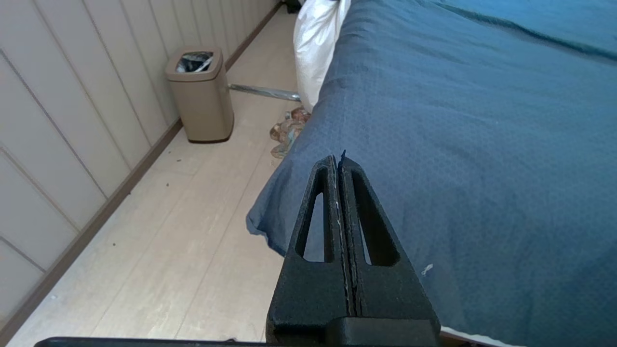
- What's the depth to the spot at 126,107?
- 1.16 m
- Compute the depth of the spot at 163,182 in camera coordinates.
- 1.31 m
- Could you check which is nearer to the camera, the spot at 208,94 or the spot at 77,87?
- the spot at 77,87
